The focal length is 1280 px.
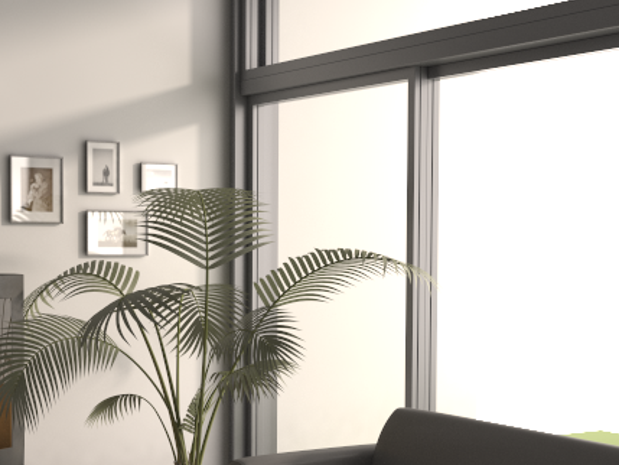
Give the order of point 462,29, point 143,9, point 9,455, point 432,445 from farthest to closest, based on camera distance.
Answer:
point 143,9 > point 9,455 > point 462,29 > point 432,445

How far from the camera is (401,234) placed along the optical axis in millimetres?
7995

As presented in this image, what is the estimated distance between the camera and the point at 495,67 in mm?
5607

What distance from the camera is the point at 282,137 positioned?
7.53m

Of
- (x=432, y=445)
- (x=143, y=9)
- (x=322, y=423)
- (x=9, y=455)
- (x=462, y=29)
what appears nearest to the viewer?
(x=432, y=445)

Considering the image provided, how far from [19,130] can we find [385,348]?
104 inches

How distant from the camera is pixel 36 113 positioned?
6734 mm

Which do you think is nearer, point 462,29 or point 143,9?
point 462,29

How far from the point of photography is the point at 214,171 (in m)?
7.29

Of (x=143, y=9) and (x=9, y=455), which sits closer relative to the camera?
(x=9, y=455)

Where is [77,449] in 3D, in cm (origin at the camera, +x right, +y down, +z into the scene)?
(-125, 117, 684)

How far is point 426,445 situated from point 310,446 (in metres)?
2.69

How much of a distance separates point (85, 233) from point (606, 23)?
3.17 m

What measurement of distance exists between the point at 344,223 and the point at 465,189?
0.97 meters

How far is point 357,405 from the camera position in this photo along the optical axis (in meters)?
7.81

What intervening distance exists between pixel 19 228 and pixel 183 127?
1108mm

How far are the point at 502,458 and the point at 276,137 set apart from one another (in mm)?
3209

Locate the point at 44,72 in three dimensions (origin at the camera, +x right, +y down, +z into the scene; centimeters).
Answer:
(-139, -83, 676)

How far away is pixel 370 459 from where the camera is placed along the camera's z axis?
208 inches

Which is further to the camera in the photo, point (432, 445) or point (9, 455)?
point (9, 455)

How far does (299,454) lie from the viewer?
203 inches

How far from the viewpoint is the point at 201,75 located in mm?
7250

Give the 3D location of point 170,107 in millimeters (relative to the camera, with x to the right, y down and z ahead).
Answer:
(-767, -689, 7149)
